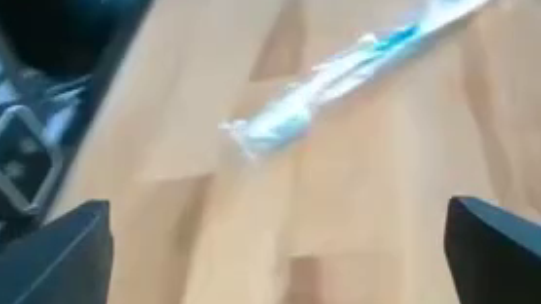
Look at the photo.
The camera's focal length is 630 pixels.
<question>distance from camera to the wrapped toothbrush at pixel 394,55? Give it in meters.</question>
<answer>0.326 m</answer>
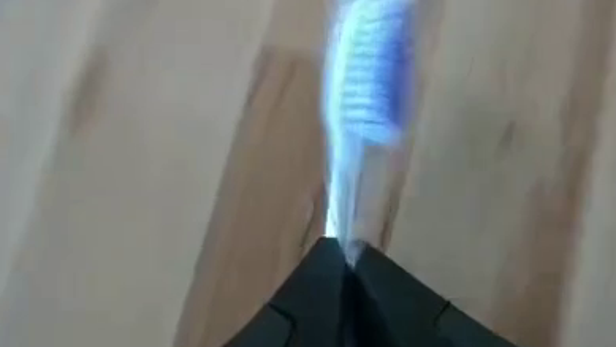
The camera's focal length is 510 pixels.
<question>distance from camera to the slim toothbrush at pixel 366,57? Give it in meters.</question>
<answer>0.132 m</answer>
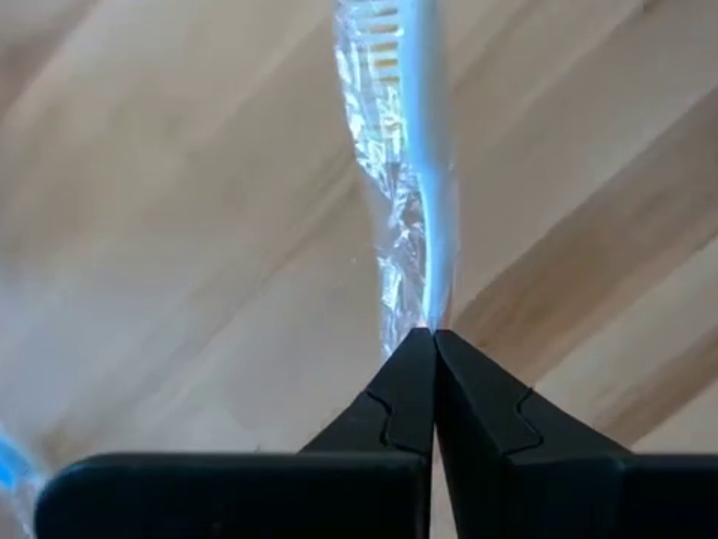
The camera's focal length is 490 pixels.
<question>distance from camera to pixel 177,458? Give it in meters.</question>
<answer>0.037 m</answer>
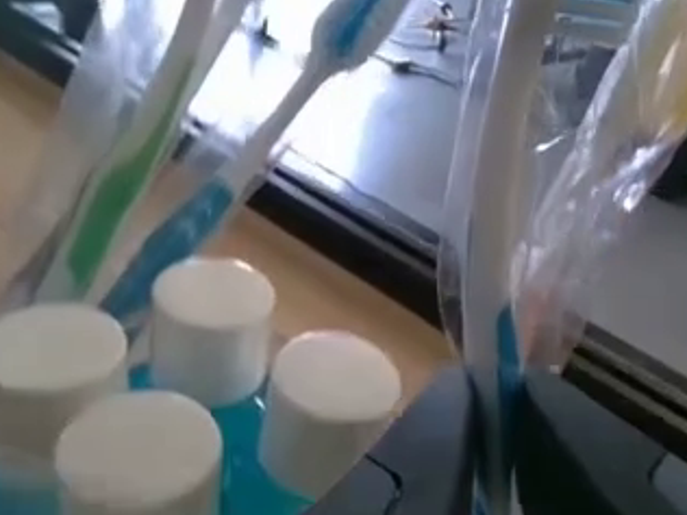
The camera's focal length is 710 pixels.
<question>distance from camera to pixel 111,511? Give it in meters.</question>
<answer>0.098 m</answer>
